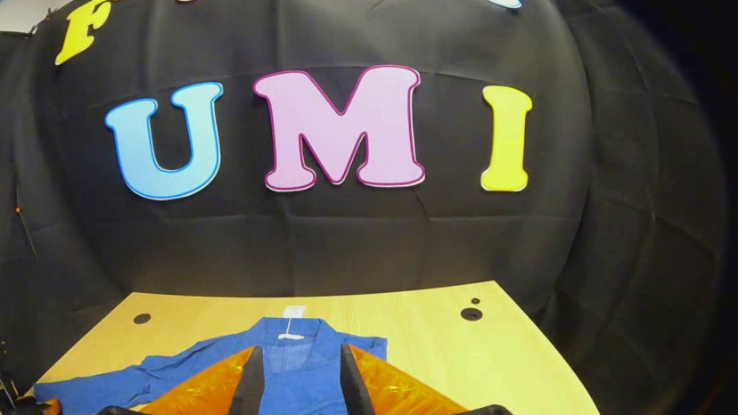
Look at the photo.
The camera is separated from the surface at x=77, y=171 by 49 centimeters.
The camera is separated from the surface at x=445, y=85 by 62 centimeters.
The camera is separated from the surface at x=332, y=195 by 66 centimeters.
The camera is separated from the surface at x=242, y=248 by 67 centimeters.
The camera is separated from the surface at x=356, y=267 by 73 centimeters.
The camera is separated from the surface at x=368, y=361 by 12 centimeters.
